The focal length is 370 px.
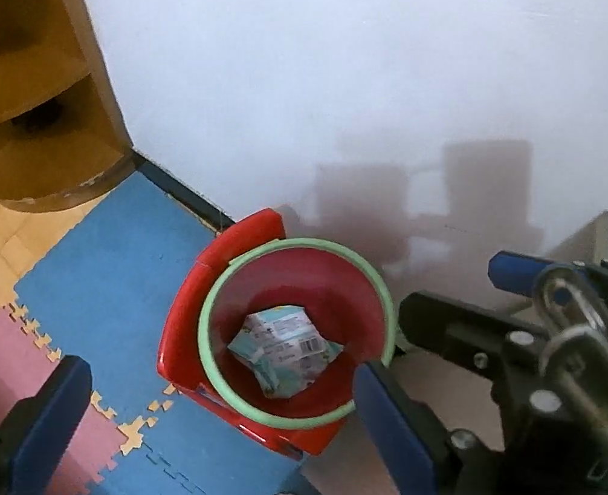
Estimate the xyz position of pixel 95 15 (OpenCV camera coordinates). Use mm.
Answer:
(-360, -444, 506)

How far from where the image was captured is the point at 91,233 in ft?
2.97

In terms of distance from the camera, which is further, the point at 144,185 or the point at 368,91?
the point at 144,185

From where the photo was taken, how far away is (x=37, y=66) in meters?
0.58

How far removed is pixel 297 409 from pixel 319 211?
12.80 inches

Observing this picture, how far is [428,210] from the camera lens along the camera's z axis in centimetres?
46.7

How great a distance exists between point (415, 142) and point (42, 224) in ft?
3.34

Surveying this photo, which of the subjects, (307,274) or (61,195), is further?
(61,195)

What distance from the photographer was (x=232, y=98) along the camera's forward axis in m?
0.53

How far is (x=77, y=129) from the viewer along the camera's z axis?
900mm

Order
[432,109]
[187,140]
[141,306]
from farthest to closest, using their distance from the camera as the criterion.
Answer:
1. [141,306]
2. [187,140]
3. [432,109]

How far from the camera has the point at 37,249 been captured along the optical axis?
0.86 meters

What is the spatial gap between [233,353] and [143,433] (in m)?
0.43

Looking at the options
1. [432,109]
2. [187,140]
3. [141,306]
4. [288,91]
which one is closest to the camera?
[432,109]

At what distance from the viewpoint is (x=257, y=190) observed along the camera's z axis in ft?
2.32

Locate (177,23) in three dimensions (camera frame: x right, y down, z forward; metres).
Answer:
(-0.165, -0.329, 0.441)

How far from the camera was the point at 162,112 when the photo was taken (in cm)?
67.4

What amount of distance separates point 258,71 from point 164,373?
0.40 m

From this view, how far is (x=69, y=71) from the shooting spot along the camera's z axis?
1.935ft

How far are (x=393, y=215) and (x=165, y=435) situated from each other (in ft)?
2.32

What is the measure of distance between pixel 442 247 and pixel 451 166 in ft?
0.48

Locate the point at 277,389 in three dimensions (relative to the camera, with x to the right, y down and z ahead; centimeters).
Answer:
(-3.6, 22.4, 55.6)

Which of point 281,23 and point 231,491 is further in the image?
point 231,491
